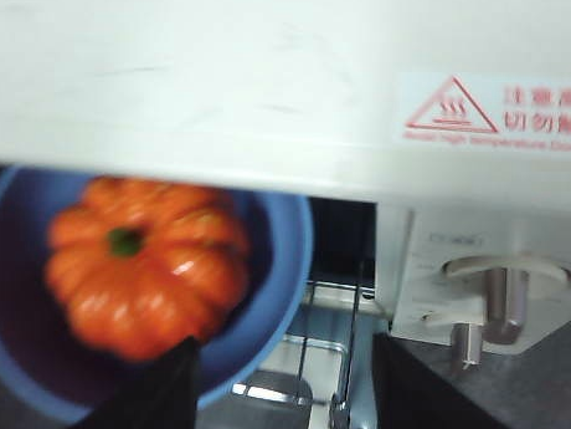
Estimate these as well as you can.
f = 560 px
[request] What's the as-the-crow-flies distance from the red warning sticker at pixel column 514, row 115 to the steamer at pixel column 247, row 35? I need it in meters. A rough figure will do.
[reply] Best guess: 0.07 m.
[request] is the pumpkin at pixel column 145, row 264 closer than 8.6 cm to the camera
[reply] No.
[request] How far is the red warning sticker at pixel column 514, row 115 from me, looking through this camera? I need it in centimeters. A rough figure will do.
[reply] Maybe 14 cm.
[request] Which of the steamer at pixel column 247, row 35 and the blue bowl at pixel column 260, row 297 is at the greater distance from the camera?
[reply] The blue bowl is deeper.
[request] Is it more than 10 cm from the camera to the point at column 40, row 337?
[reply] Yes.
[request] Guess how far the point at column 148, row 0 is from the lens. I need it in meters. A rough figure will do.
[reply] That's 0.16 m.
